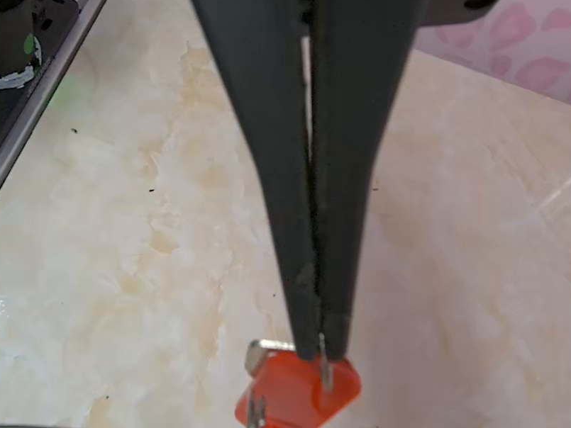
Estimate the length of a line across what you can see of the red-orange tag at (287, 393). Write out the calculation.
Actual span ≈ 2.2 cm
Edge pixels: (250, 388), (348, 403)
Span in pixels = √((348 - 250)² + (403 - 388)²) = 99 px
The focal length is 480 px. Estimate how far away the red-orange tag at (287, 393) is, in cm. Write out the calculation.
Depth = focal length · actual span / span in pixels = 480 · 2.2 / 99 = 10.7 cm
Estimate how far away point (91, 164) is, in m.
0.360
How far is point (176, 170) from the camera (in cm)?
37.8
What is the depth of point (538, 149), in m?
0.525
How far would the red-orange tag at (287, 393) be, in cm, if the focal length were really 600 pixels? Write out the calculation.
Depth = focal length · actual span / span in pixels = 600 · 2.2 / 99 = 13.3 cm
